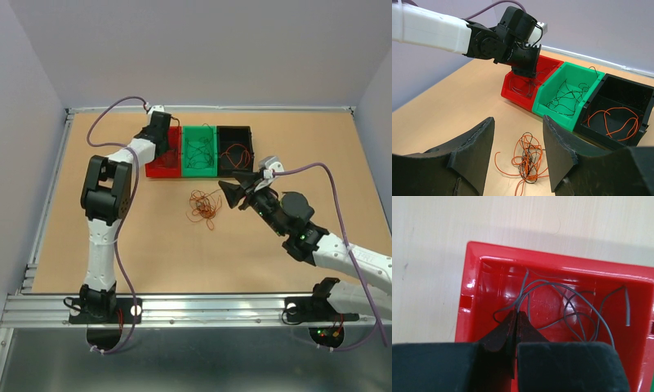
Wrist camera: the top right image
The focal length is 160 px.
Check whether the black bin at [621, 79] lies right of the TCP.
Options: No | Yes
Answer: Yes
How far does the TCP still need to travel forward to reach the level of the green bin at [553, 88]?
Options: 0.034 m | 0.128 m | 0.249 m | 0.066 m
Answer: 0.249 m
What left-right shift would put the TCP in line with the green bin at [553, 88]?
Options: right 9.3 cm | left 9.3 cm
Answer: right 9.3 cm
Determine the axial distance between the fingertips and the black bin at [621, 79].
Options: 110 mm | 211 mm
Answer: 211 mm
